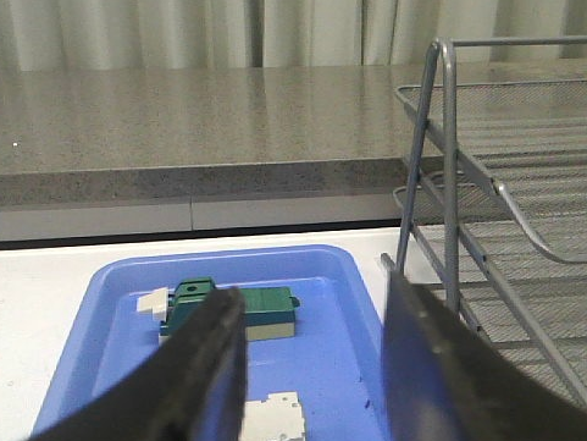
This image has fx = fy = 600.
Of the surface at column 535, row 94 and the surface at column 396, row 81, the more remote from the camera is the surface at column 396, row 81.
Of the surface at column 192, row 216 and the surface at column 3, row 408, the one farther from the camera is the surface at column 192, row 216.
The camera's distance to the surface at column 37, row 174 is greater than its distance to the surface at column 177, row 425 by 613 millimeters.
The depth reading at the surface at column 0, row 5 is 1174 millimeters.
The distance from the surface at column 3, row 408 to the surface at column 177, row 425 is 477 millimeters.
